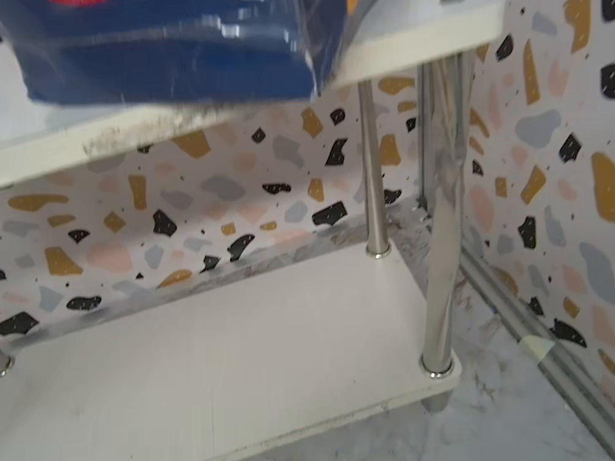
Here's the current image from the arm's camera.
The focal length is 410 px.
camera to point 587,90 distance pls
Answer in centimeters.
It's roughly 37.0 centimeters from the lens.
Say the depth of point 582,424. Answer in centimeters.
Point 582,424 sits about 36.6 centimeters away.
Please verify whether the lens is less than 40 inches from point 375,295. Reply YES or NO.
YES
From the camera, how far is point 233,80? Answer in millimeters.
It's 152 millimeters away.
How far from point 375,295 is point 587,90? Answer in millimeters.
Just about 263 millimeters.
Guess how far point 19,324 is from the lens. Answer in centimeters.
62.2 centimeters, roughly.
